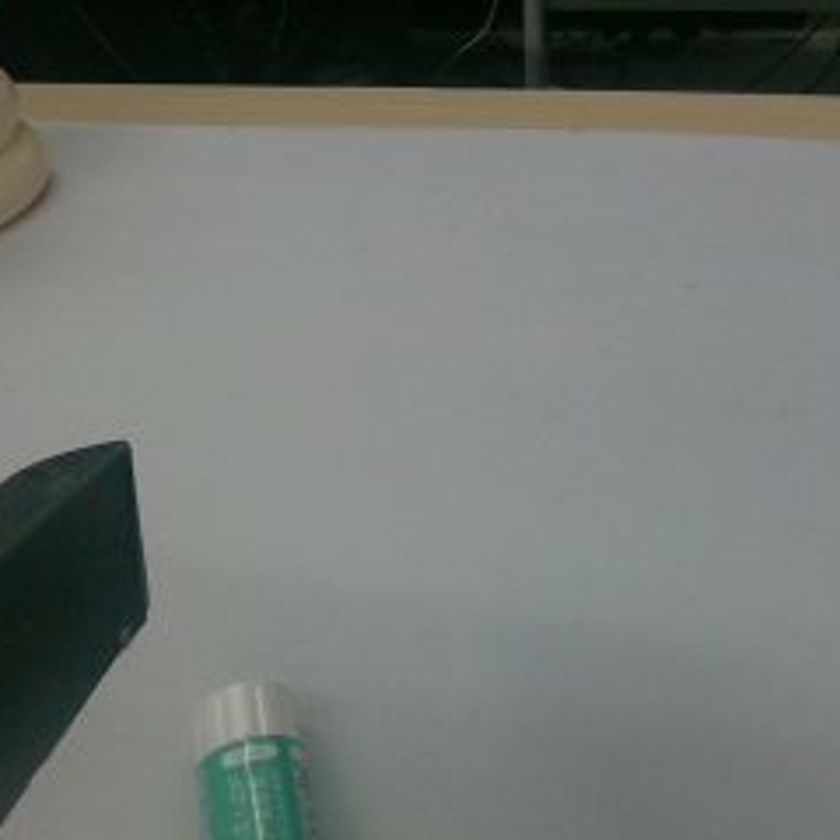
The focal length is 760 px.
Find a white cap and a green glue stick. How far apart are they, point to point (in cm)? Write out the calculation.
White cap: at (243, 708), depth ≈ 18.1 cm
Green glue stick: at (250, 764), depth ≈ 17.2 cm
Offset in the image plane ≈ 1.0 cm
Depth offset = 18.1 − 17.2 = 0.9 cm
Distance = √(offset in the image plane² + depth offset²) = √(1.0² + 0.9²) = 1.3 cm
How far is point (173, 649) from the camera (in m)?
0.22
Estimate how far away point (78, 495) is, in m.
0.07
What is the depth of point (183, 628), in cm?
22.2
